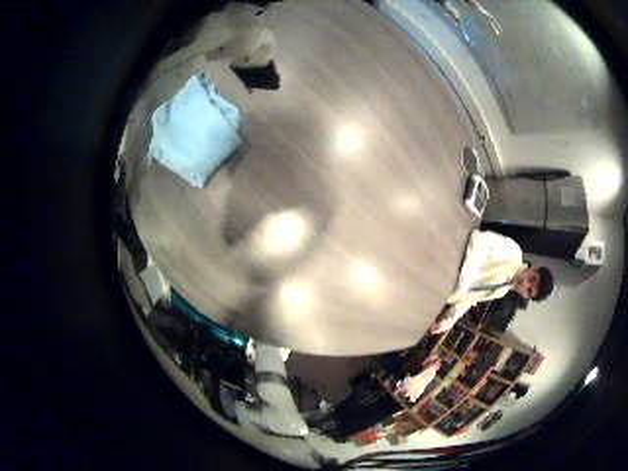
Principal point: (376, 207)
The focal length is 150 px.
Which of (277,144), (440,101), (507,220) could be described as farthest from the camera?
(507,220)

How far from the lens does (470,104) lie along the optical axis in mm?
1280

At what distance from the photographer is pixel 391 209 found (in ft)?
1.29

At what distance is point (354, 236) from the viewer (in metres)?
0.34

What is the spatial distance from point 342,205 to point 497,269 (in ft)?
2.93

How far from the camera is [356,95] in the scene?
327mm

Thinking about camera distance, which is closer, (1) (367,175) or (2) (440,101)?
(1) (367,175)

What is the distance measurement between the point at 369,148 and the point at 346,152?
0.212ft

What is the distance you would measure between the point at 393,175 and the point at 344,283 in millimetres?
307

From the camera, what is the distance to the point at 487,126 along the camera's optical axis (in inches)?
52.87

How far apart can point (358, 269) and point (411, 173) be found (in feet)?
1.01

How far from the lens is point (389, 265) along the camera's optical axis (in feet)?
1.30

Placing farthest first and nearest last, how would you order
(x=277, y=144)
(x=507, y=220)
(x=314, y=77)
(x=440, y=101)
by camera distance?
(x=507, y=220), (x=440, y=101), (x=314, y=77), (x=277, y=144)

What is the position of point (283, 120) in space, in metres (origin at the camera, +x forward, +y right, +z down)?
(0.249, -0.195, -0.182)

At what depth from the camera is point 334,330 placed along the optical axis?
31.7 centimetres

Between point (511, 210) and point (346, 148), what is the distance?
1925mm

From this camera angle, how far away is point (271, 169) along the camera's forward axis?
24.7 centimetres

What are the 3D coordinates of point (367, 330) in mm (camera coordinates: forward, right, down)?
(370, -27, 381)

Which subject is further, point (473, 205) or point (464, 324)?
point (464, 324)

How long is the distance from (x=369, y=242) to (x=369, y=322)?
26.0cm

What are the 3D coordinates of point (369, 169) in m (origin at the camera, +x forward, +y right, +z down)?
(0.358, -0.016, -0.093)

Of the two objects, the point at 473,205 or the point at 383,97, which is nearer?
the point at 383,97

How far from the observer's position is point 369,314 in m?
0.37
